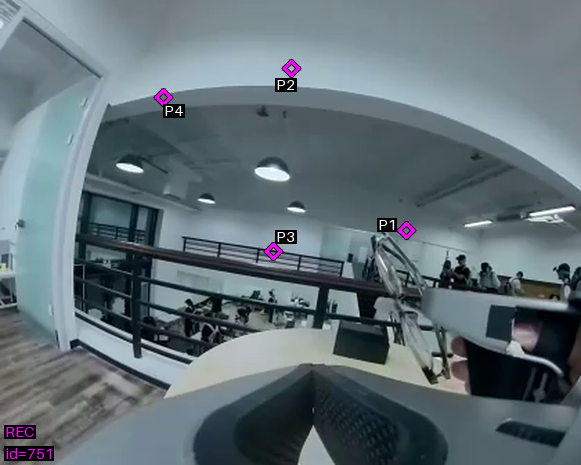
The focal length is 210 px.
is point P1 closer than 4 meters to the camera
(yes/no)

no

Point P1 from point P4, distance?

7.0 meters

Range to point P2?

1.3 meters

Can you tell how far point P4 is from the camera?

1.4 meters

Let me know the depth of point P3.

6.9 meters

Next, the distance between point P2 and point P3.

5.9 meters

